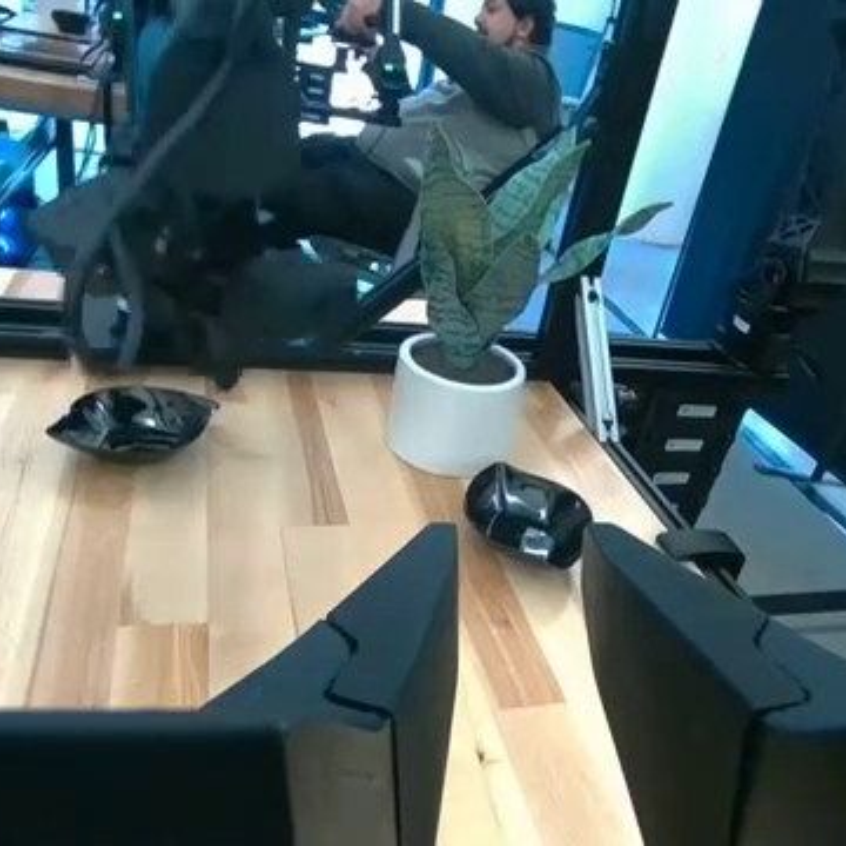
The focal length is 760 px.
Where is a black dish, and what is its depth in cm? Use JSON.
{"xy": [130, 424], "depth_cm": 48.8}
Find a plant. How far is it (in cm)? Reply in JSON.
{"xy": [485, 236], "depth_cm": 49.0}
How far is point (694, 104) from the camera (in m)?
3.208
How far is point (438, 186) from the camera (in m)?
0.480
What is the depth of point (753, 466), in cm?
253.7
